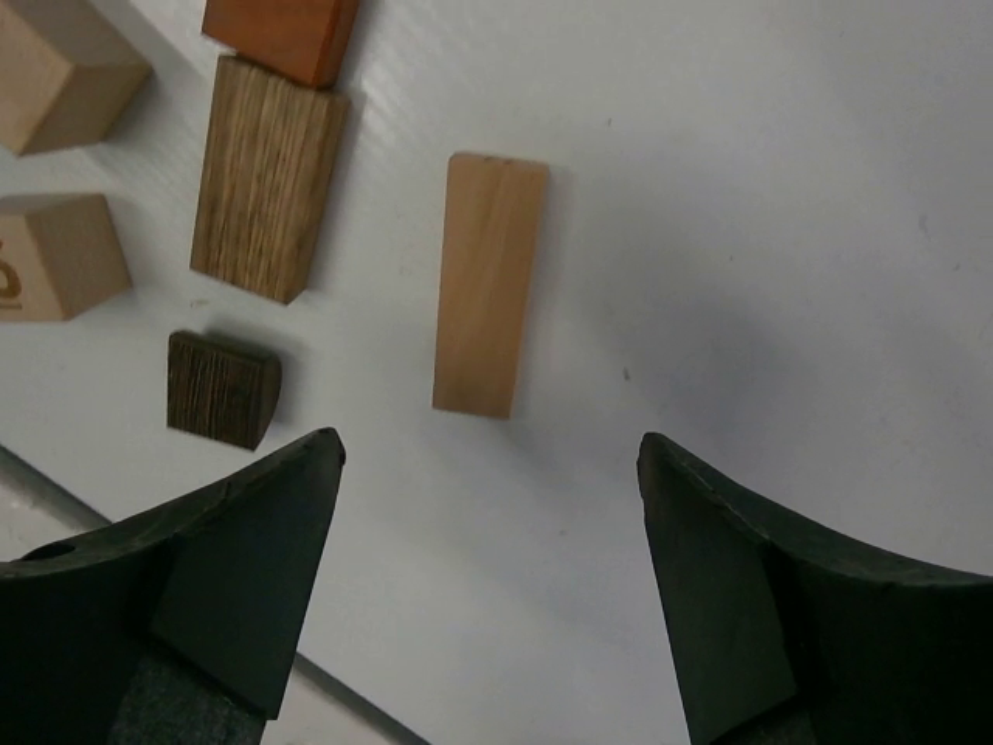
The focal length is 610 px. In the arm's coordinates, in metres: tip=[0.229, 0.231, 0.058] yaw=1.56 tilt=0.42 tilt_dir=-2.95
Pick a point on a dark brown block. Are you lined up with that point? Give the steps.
Dark brown block: at (225, 381)
Going straight down, the gripper lands at: (503, 376)
Gap right in the image ≈ -0.084 m
Gap up in the image ≈ -0.002 m
Image right, in the arm's axes = (cos(yaw), sin(yaw)) = (cos(1.56), sin(1.56)) = (0.011, 1.000)
Image up, in the arm's axes = (-sin(yaw), cos(yaw)) = (-1.000, 0.011)
Move = gap right × image right + gap up × image up = -0.084 × (0.011, 1.000) + (-0.002) × (-1.000, 0.011) = (0.001, -0.084) m
New position = tip + move = (0.229, 0.231) + (0.001, -0.084) = (0.230, 0.147) m
Distance to move = √(0.001² + (-0.084)²) = 0.084 m
Lined up (within 0.02 m)? 0.084 ≥ 0.02, so no
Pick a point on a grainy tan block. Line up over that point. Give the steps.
Grainy tan block: at (494, 208)
Going straight down, the gripper lands at: (503, 376)
Gap right in the image ≈ -0.003 m
Gap up in the image ≈ 0.050 m
Image right, in the arm's axes = (cos(yaw), sin(yaw)) = (cos(1.56), sin(1.56)) = (0.011, 1.000)
Image up, in the arm's axes = (-sin(yaw), cos(yaw)) = (-1.000, 0.011)
Move = gap right × image right + gap up × image up = -0.003 × (0.011, 1.000) + 0.050 × (-1.000, 0.011) = (-0.050, -0.002) m
New position = tip + move = (0.229, 0.231) + (-0.050, -0.002) = (0.179, 0.229) m
Distance to move = √((-0.050)² + (-0.002)²) = 0.050 m
Lined up already (within 0.02 m)? 0.050 ≥ 0.02, so no
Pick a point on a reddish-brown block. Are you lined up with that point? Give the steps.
Reddish-brown block: at (298, 38)
Going straight down, the gripper lands at: (503, 376)
Gap right in the image ≈ -0.047 m
Gap up in the image ≈ 0.089 m
Image right, in the arm's axes = (cos(yaw), sin(yaw)) = (cos(1.56), sin(1.56)) = (0.011, 1.000)
Image up, in the arm's axes = (-sin(yaw), cos(yaw)) = (-1.000, 0.011)
Move = gap right × image right + gap up × image up = -0.047 × (0.011, 1.000) + 0.089 × (-1.000, 0.011) = (-0.090, -0.046) m
New position = tip + move = (0.229, 0.231) + (-0.090, -0.046) = (0.139, 0.185) m
Distance to move = √((-0.090)² + (-0.046)²) = 0.101 m
Lined up (within 0.02 m)? 0.101 ≥ 0.02, so no
